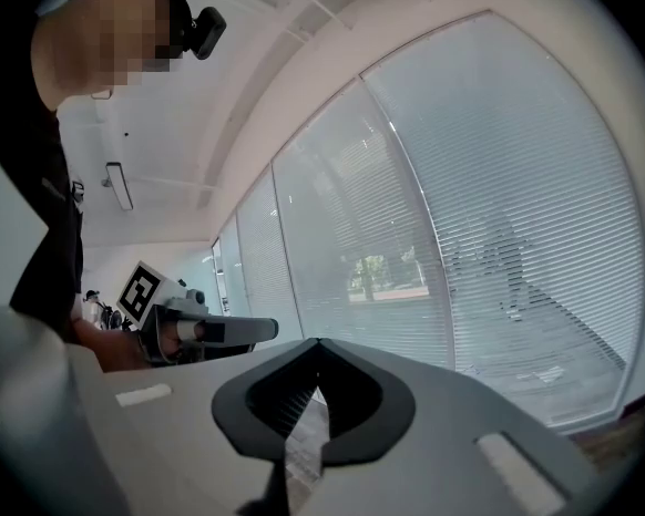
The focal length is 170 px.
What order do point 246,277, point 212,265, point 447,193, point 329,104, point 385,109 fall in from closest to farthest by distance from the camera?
point 447,193 → point 385,109 → point 329,104 → point 246,277 → point 212,265

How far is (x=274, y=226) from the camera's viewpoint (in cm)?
152.2

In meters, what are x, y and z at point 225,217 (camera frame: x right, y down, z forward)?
(-1.601, -0.671, 2.525)

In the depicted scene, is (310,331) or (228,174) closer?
(310,331)

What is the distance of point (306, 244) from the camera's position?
1250mm

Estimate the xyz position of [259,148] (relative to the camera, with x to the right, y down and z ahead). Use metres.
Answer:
(-0.712, -1.241, 1.657)

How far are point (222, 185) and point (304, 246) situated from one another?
2.471 metres

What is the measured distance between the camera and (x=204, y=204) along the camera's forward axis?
3326 mm

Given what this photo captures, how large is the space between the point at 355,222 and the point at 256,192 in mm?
1326

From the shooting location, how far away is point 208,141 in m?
2.008

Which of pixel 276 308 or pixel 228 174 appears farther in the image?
pixel 228 174

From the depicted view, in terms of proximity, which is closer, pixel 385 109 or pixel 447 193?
pixel 447 193

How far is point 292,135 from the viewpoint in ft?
4.206

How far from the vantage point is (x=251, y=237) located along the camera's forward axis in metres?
1.874

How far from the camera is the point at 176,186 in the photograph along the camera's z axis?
2.525 m

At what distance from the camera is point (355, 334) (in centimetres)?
100.1

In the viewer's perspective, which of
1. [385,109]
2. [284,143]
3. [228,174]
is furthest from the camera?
[228,174]

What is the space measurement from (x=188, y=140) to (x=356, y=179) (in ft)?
8.993

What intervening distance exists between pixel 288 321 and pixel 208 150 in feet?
9.433

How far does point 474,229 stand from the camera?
0.545 m

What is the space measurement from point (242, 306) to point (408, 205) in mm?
2404

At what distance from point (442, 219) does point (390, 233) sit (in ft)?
0.844

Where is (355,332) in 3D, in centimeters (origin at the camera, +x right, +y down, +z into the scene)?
(20.7, 47.4, 99.9)
